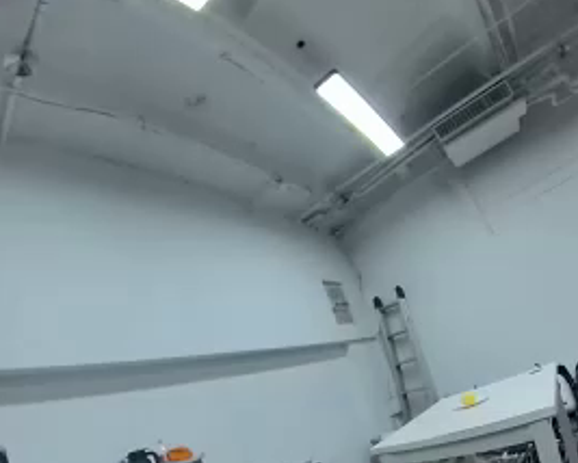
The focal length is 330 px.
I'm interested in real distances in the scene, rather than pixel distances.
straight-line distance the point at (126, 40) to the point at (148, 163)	0.98 meters.
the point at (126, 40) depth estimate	1.96 meters.
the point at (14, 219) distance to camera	1.60 meters.
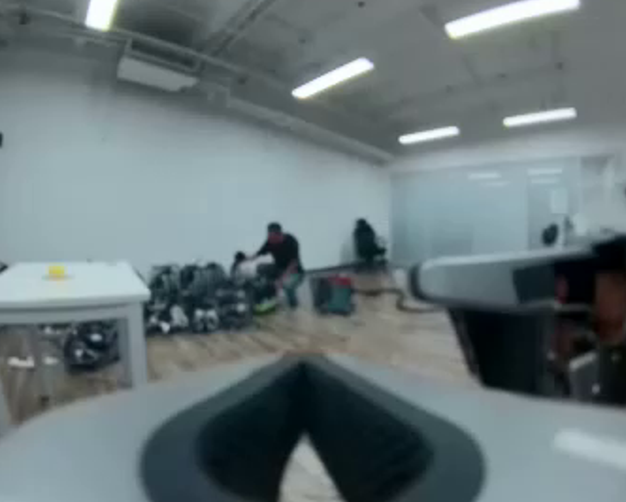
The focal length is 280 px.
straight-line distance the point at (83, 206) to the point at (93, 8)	2.28 meters.
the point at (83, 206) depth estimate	2.89 meters.
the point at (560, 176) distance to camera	4.68 meters.
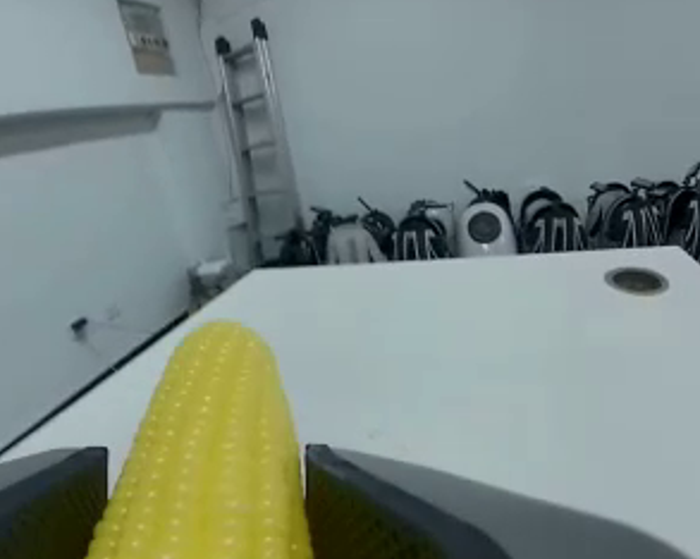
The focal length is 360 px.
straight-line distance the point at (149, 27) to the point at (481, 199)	2.40 meters.
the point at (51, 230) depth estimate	1.31 meters.
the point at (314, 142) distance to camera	2.65 meters.
